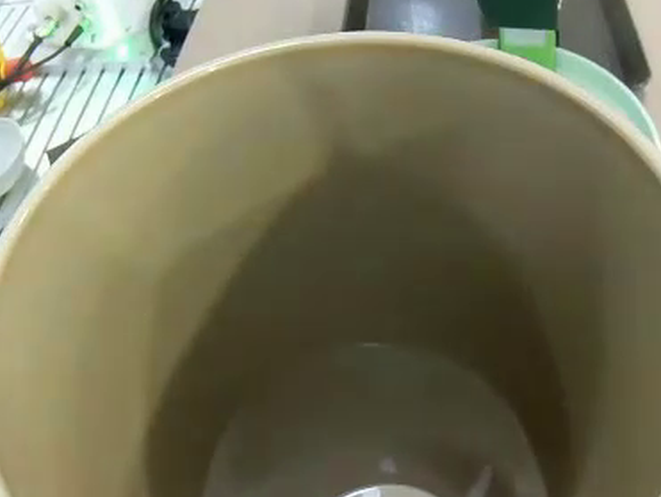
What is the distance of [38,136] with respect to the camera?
75.9 cm

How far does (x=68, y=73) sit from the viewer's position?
0.823m

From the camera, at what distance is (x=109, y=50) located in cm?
82.1

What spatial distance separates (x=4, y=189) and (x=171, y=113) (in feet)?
2.224

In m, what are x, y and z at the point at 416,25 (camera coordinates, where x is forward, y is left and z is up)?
(0.594, -0.080, 0.215)

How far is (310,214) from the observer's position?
0.437 ft

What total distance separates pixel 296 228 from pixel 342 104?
0.030 meters

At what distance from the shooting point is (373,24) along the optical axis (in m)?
0.599

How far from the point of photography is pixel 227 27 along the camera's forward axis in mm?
622

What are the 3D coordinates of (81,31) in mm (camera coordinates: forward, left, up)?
(800, 337, 297)

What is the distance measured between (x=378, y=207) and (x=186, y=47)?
1.759 ft

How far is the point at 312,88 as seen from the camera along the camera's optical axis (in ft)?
0.379

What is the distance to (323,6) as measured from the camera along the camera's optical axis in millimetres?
632

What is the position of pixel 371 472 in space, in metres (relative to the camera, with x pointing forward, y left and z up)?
(0.151, -0.010, -0.055)

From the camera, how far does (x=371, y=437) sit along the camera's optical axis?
0.152 metres
